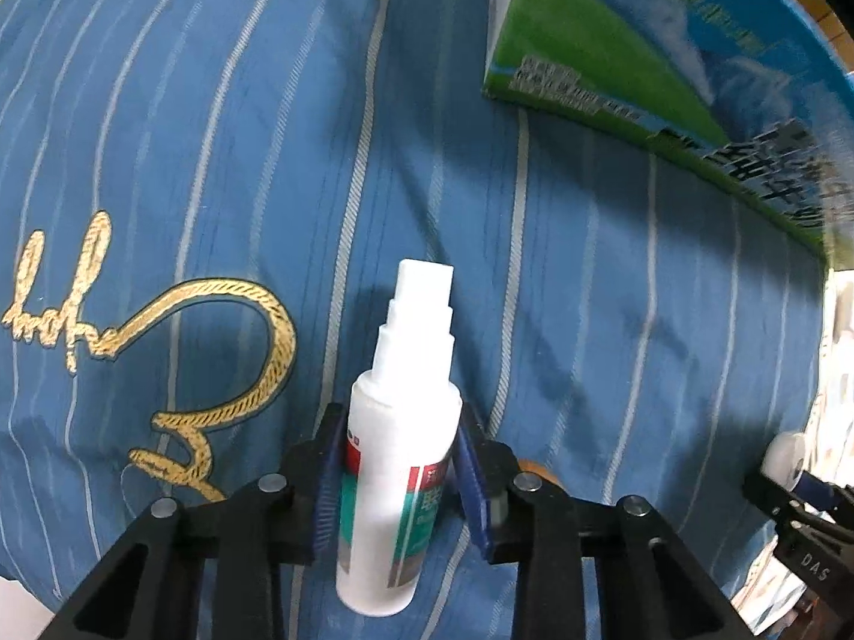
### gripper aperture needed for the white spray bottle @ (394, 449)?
2.8 centimeters wide.

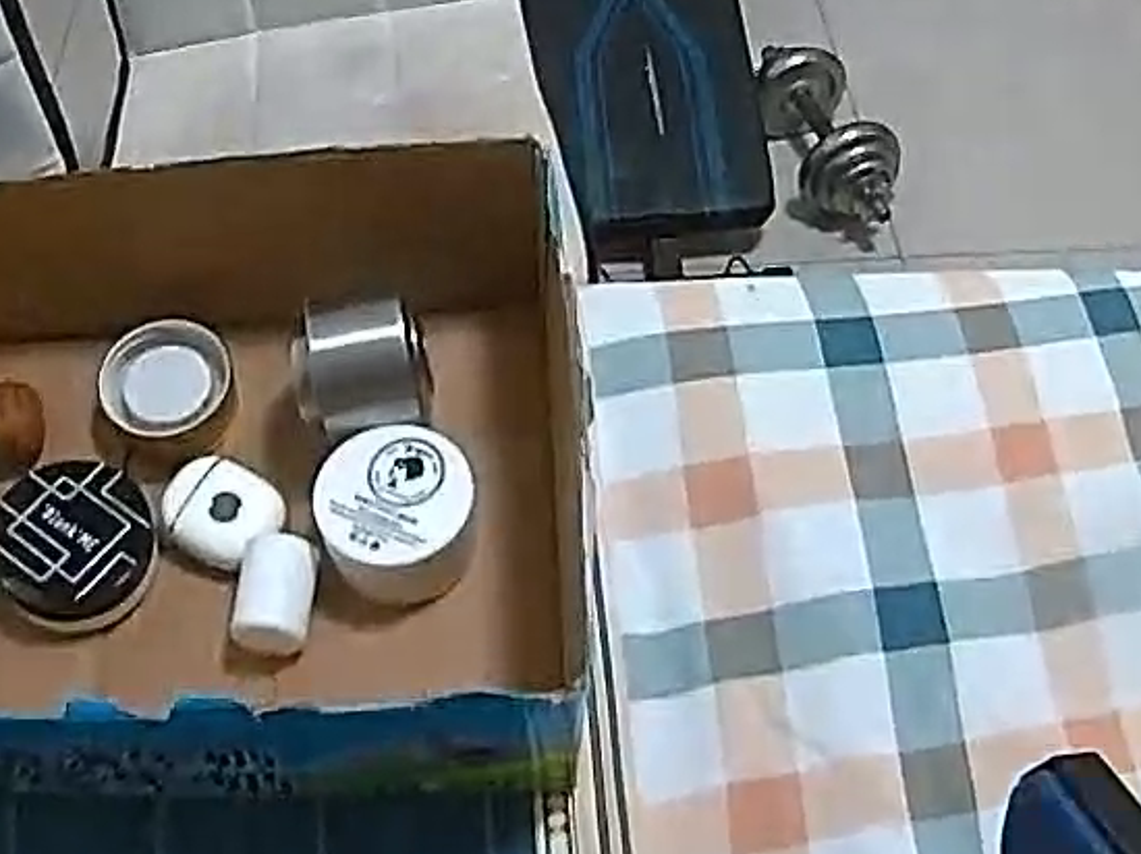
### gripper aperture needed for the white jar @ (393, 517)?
6.6 centimeters wide.

